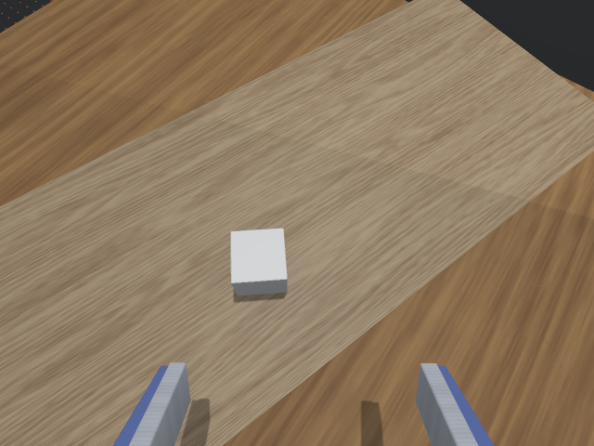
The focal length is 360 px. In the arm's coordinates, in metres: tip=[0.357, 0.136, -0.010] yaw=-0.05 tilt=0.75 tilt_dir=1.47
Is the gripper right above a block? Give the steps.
Block: pixel (258, 261)
Where the gripper would land if lowered vertically: (295, 384)
Gap right in the picture ≈ -0.022 m
Gap up in the picture ≈ 0.062 m
Picture right, in the arm's axes = (cos(yaw), sin(yaw)) = (cos(-0.05), sin(-0.05)) = (0.999, -0.050)
Picture up, in the arm's axes = (-sin(yaw), cos(yaw)) = (0.050, 0.999)
Move = gap right × picture right + gap up × picture up = -0.022 × (0.999, -0.050) + 0.062 × (0.050, 0.999) = (-0.019, 0.063) m
Target = tip + move = (0.357, 0.136) + (-0.019, 0.063) = (0.338, 0.199) m
Distance to move = √((-0.019)² + 0.063²) = 0.066 m
Lined up (within 0.02 m)? 0.066 ≥ 0.02, so no
